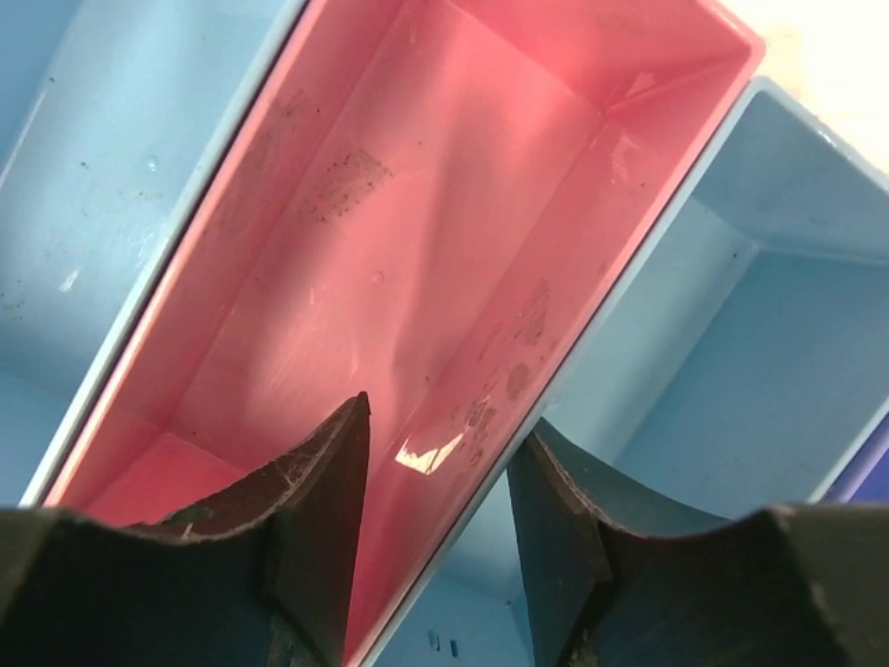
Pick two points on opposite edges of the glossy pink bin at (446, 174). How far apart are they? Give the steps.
Real span ≈ 7.4 cm
Opposite edges: (223, 164), (564, 356)
Apparent span = √((564 − 223)² + (356 − 164)²) = 391 px
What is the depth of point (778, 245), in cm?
17.8
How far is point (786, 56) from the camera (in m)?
0.174
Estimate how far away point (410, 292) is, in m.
0.169
